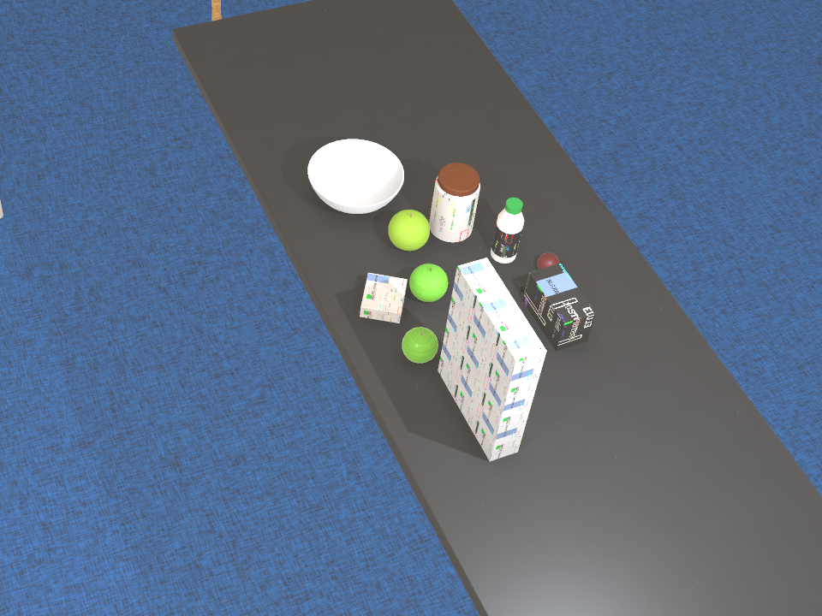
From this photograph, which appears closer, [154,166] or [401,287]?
[401,287]

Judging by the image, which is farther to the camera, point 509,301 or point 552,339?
point 552,339

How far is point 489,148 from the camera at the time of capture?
2.603m

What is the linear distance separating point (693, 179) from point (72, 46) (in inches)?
75.81

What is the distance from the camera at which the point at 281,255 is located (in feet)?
11.687

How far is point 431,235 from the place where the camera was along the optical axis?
2436mm

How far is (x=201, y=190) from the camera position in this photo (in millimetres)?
3689

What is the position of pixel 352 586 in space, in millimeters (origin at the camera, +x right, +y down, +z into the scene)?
(-132, 626, 2950)

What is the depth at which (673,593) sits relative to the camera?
2007 mm

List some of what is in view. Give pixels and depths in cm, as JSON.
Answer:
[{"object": "ball", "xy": [547, 260], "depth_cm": 237.3}, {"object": "bottle", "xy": [508, 232], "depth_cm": 234.6}]

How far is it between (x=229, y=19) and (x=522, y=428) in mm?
1199

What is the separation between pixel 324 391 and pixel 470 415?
1179 millimetres

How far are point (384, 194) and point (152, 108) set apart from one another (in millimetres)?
1625

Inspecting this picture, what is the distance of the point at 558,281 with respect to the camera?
2289mm

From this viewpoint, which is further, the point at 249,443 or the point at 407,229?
the point at 249,443

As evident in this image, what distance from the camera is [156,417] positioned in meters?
3.189

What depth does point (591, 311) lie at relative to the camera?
7.387ft

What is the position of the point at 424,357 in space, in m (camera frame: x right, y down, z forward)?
(0.022, 0.083, 2.209)
